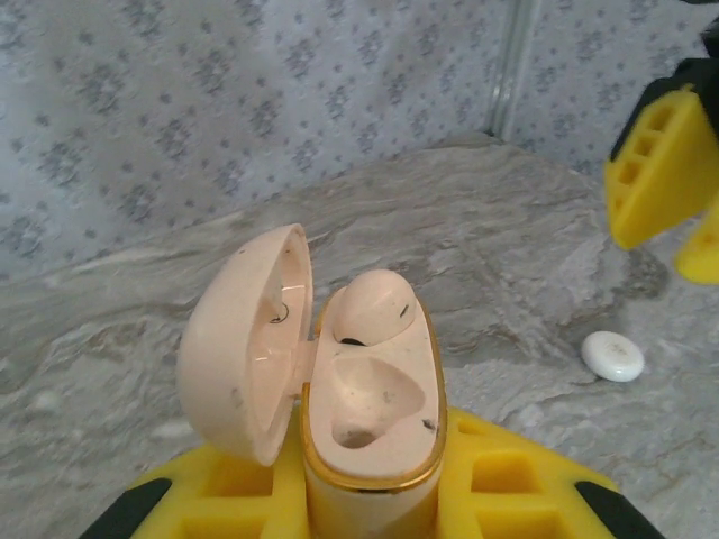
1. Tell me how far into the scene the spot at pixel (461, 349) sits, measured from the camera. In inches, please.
15.7 inches
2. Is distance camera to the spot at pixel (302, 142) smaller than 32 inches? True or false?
True
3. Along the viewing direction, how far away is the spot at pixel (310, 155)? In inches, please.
25.1 inches
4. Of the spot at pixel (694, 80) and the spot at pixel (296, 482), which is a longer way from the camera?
The spot at pixel (694, 80)
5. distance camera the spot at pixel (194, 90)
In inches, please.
19.4 inches
